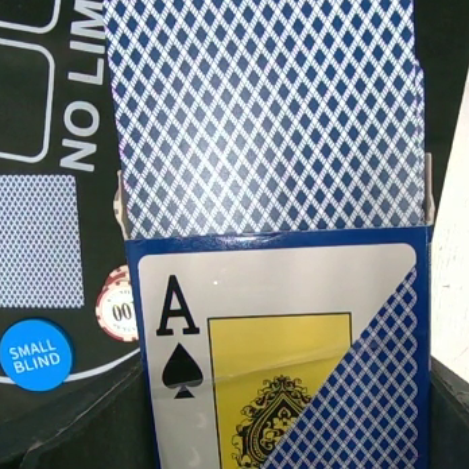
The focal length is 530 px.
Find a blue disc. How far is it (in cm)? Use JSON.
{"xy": [37, 355], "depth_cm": 36.0}
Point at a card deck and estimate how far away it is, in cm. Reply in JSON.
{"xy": [287, 417], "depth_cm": 11.9}
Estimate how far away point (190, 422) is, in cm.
12.0
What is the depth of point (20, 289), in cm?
35.5
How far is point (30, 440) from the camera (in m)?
0.080
